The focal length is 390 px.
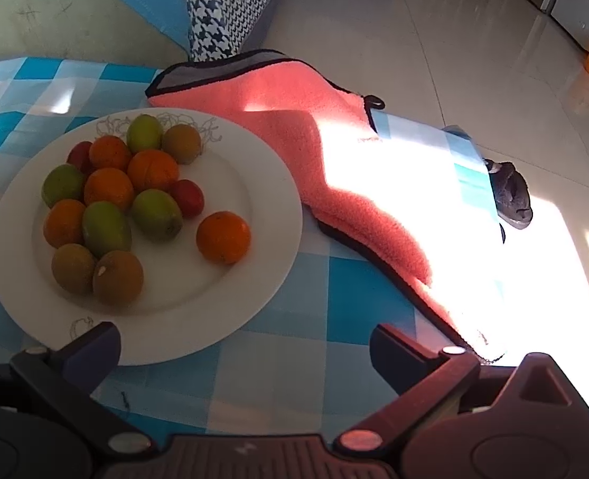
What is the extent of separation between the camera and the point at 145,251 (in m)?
0.22

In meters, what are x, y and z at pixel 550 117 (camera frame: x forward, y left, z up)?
(1.133, -0.925, 0.418)

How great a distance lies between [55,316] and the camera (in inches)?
7.16

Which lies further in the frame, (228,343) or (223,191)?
(223,191)

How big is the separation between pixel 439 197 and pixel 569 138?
1.20 m

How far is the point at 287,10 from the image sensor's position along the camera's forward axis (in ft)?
3.95

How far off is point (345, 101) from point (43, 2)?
324mm

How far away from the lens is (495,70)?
4.061ft

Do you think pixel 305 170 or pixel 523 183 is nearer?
pixel 305 170

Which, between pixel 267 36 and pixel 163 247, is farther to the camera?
pixel 267 36

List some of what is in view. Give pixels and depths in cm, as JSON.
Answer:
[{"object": "white plate", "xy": [250, 174], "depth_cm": 26.5}, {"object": "pink towel", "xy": [319, 143], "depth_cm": 27.1}, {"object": "single orange", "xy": [224, 236], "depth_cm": 21.2}]

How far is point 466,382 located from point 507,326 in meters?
0.18

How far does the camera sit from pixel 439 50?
3.980ft

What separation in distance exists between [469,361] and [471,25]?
6.156 ft

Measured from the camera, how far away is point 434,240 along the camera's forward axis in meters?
0.25

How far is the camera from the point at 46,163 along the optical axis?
9.62 inches

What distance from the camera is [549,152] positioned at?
98.4 centimetres

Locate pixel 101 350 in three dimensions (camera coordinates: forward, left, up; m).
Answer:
(0.104, 0.057, -0.034)
